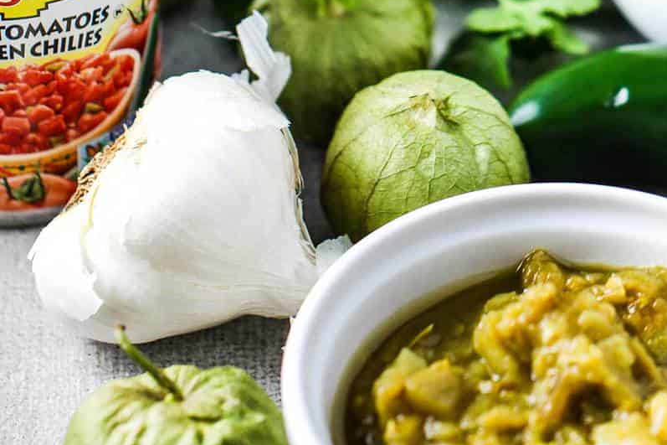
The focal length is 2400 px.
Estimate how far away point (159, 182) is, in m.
0.433
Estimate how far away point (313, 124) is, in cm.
48.1
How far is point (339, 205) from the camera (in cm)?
45.5
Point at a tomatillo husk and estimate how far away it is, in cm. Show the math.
Pixel: (417, 150)
Opposite edges: (324, 183), (507, 115)
Apparent span = √((507 − 324)² + (183 − 115)²) = 195 px
Actual span ≈ 3.7 cm
Depth = focal length × actual span ÷ apparent span = 2400 × 3.7 ÷ 195 = 45.5 cm
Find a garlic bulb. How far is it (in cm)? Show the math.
Pixel: (187, 213)
Opposite edges: (82, 333), (288, 59)
Apparent span = √((288 − 82)² + (333 − 59)²) = 343 px
Actual span ≈ 6.2 cm
Depth = focal length × actual span ÷ apparent span = 2400 × 6.2 ÷ 343 = 43.4 cm
